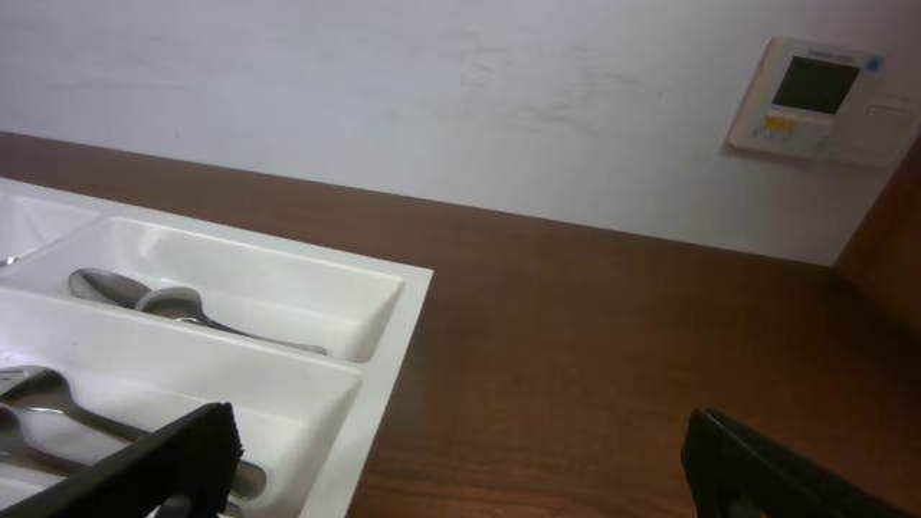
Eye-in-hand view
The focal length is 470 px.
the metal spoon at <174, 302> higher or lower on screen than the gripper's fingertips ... higher
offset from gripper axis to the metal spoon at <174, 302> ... left 209 millimeters / down 102 millimeters
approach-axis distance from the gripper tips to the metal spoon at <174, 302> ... 224 millimeters
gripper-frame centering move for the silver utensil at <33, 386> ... left 246 millimeters / down 108 millimeters
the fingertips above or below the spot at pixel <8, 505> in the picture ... above
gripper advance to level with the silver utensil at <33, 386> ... 139 millimeters
